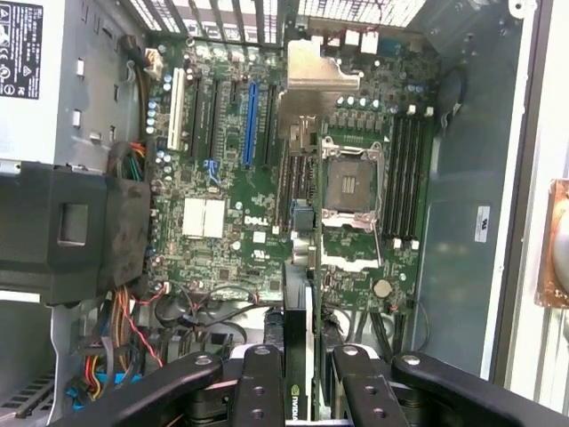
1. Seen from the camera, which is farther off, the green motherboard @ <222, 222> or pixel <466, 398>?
The green motherboard @ <222, 222>.
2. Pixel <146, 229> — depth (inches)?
14.3in.
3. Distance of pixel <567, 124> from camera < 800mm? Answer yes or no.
Yes.
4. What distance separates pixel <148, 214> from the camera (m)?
0.364m.
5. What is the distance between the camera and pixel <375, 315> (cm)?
41.5cm.
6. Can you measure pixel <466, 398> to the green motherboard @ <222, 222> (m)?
0.325m.
